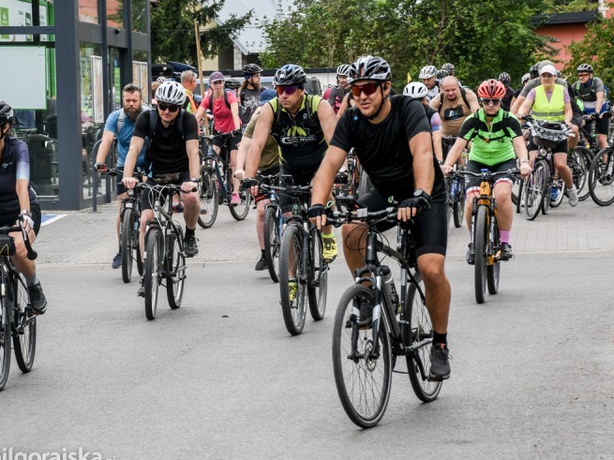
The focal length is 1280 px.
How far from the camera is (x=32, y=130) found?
746 inches

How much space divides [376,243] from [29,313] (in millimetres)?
2654

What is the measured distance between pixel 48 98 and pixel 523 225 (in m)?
7.34

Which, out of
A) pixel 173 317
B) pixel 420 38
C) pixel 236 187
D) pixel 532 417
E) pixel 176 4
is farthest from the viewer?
pixel 176 4

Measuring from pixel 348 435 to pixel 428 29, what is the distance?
3112cm

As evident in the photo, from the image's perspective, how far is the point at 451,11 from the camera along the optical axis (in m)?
36.3

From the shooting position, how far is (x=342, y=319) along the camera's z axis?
236 inches

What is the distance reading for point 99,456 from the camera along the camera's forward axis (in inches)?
234

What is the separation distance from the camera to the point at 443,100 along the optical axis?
15.9 meters

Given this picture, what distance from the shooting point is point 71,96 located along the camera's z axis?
61.4 ft

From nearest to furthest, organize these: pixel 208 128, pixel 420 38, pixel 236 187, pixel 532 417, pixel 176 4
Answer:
1. pixel 532 417
2. pixel 236 187
3. pixel 208 128
4. pixel 420 38
5. pixel 176 4

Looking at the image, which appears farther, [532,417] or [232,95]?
[232,95]

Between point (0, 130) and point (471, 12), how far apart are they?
29242 millimetres

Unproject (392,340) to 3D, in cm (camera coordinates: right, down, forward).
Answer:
(43, 56, 649)

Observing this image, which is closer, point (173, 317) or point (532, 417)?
point (532, 417)

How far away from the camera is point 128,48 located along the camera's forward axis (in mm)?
21732

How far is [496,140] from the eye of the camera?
11.0m

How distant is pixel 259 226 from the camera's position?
40.0ft

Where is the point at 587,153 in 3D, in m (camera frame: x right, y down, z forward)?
(4.10, -1.12, 18.68)

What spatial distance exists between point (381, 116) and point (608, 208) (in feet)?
38.6

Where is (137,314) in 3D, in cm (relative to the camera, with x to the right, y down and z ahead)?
(-139, 69, 1042)

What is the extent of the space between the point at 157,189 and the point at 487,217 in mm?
2738

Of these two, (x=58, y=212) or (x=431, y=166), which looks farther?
(x=58, y=212)
